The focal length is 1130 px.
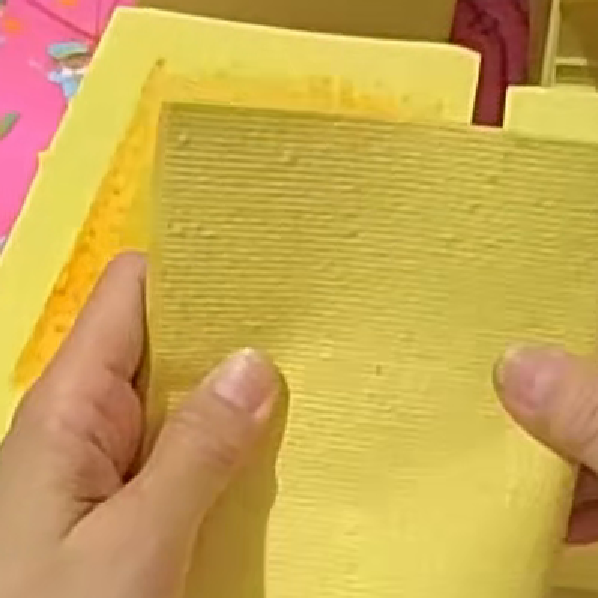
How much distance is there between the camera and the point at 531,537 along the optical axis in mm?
281

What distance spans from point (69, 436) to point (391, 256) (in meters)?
0.090

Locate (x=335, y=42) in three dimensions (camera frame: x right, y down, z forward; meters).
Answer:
(0.016, -0.109, 0.480)

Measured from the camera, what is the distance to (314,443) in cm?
29.0

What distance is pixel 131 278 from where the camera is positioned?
0.925 feet

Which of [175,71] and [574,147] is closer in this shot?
[574,147]

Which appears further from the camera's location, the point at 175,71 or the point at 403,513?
the point at 175,71

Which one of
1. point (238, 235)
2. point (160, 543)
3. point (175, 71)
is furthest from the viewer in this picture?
point (175, 71)

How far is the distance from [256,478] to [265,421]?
16 millimetres

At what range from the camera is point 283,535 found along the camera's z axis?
287mm

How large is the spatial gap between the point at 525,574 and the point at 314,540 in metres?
0.053

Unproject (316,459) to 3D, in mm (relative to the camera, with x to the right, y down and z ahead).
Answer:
(4, 41, 289)

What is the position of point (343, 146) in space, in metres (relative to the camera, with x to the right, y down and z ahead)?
(0.011, -0.037, 0.275)

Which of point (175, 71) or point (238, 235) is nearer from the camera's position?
point (238, 235)

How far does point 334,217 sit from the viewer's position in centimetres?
28.1

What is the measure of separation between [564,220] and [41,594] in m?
0.149

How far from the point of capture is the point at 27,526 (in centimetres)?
25.2

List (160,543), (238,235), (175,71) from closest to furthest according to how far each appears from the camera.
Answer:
(160,543) → (238,235) → (175,71)

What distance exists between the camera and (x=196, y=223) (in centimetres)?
27.4

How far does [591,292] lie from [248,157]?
0.090 meters

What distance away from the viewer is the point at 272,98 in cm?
46.5

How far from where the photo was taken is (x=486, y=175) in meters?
0.275

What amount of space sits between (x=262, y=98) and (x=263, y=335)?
19.7cm
